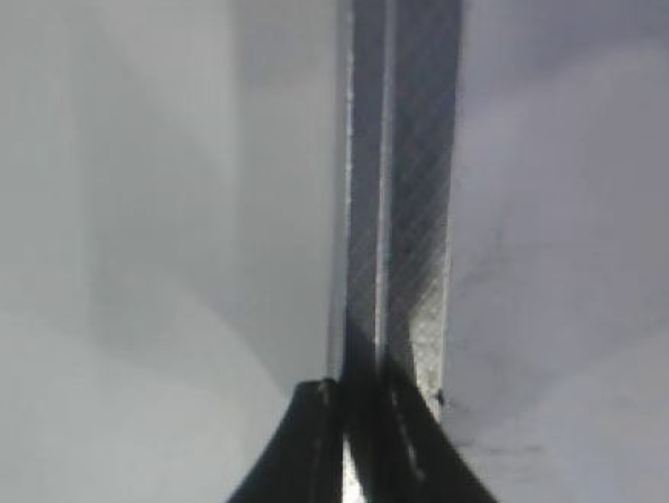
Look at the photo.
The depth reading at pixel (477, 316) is 120 millimeters.
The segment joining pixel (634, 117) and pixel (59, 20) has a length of 83 millimeters.
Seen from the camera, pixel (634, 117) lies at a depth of 111 millimeters.
